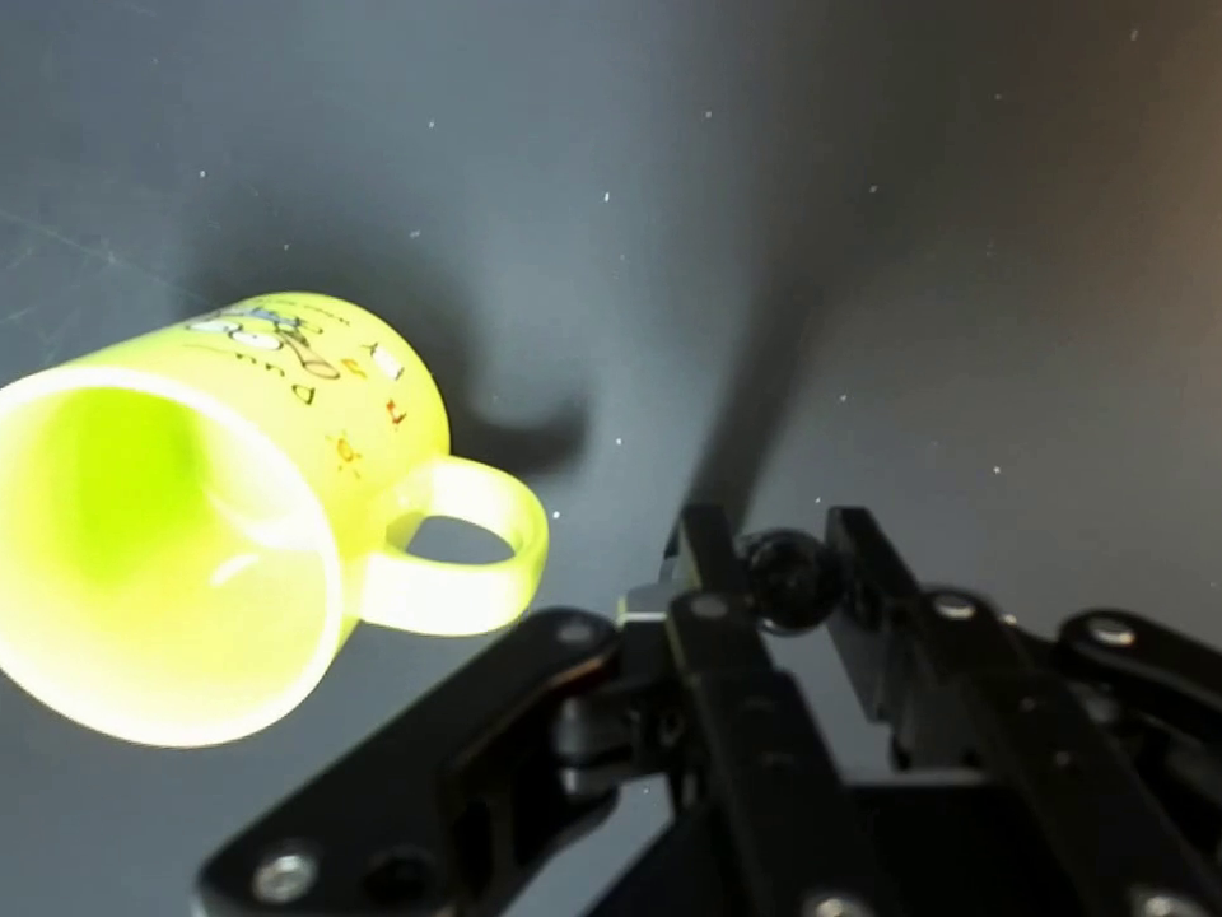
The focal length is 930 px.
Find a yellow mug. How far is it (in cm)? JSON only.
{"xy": [187, 485], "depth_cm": 27.5}
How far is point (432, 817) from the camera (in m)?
0.089
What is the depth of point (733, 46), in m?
0.235
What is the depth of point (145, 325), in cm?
27.3
